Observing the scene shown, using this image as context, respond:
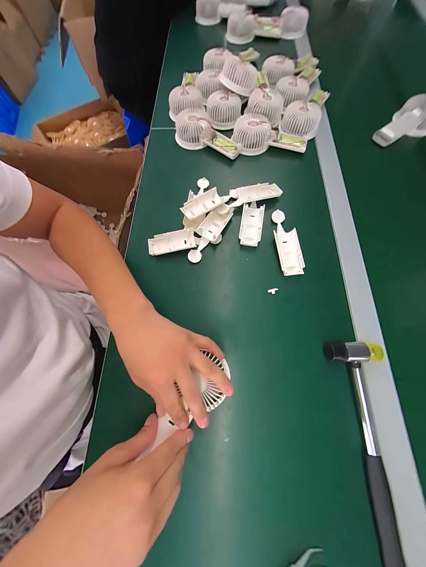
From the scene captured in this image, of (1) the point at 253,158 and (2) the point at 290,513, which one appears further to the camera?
(1) the point at 253,158

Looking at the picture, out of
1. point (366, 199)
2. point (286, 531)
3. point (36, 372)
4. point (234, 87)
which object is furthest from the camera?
point (366, 199)

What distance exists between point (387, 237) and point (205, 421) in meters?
0.95

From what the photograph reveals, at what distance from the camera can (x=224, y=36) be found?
0.53m

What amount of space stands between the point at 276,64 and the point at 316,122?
0.635ft

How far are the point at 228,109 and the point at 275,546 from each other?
784mm

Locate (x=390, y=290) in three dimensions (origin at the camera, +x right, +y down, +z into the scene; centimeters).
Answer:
(90.0, 3.5, 97.1)

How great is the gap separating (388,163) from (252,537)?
2.859 feet

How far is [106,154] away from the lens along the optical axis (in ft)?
1.94

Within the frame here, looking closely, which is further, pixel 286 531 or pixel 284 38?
pixel 284 38

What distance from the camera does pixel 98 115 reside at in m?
1.28

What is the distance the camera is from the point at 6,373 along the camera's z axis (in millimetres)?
204

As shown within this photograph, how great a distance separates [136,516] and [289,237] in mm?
394

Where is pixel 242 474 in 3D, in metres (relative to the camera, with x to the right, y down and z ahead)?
(0.051, 0.336, 0.337)

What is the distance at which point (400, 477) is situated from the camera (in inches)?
9.53

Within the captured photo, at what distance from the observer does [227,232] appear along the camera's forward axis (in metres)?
0.37

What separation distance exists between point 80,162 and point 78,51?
3.386 ft

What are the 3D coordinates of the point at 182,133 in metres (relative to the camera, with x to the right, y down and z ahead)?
(-0.069, -0.336, 0.428)

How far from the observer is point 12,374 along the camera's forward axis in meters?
0.21

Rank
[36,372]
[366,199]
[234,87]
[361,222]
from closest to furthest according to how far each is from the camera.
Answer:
[36,372] < [234,87] < [366,199] < [361,222]

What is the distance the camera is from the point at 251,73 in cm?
41.8

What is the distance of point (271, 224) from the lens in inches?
14.65

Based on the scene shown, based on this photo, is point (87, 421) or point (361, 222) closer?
point (87, 421)
